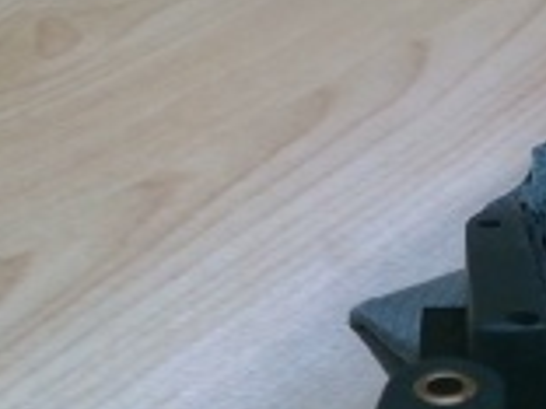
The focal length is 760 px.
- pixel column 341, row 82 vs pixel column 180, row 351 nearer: Pixel column 180, row 351.
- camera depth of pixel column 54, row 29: 0.226 m.
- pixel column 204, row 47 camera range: 0.220 m.
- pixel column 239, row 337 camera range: 0.170 m.
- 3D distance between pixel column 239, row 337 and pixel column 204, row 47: 0.088 m.
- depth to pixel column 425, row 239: 0.181 m.
